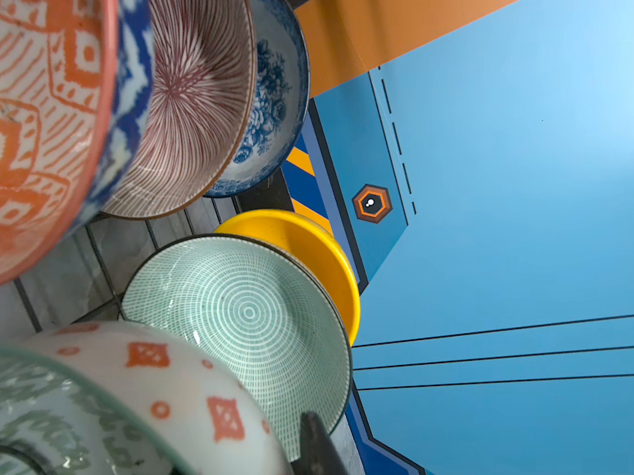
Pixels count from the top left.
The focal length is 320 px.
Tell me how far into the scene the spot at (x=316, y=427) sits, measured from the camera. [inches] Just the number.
3.4

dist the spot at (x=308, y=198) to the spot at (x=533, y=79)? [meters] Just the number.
0.247

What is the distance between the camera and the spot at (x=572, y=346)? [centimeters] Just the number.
42.7

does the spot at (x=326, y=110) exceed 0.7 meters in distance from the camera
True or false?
False

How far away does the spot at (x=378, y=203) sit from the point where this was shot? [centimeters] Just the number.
41.4

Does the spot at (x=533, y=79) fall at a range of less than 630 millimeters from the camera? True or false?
True

